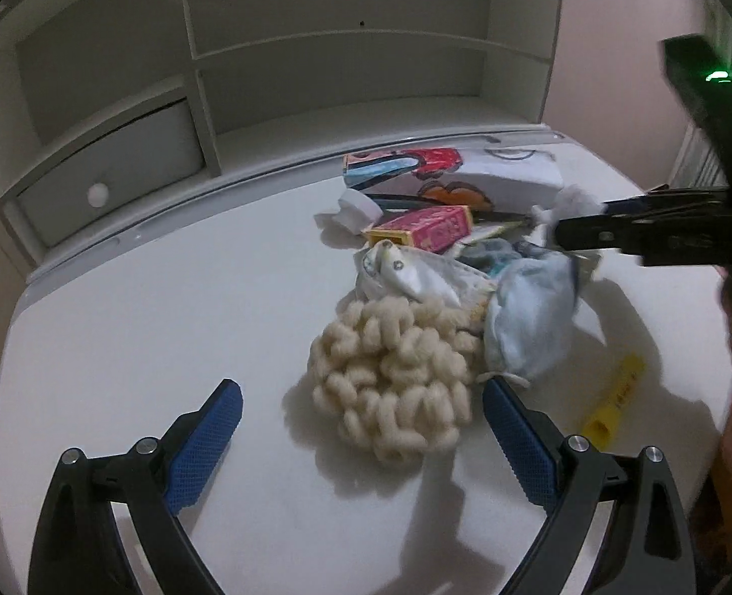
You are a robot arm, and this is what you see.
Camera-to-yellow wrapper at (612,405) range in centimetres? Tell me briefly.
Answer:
Looks like 11.6cm.
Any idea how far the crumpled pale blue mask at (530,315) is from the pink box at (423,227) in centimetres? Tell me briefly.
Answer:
They're about 7.2cm apart.
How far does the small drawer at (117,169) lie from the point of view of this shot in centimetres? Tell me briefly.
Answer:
It's about 20.9cm away.
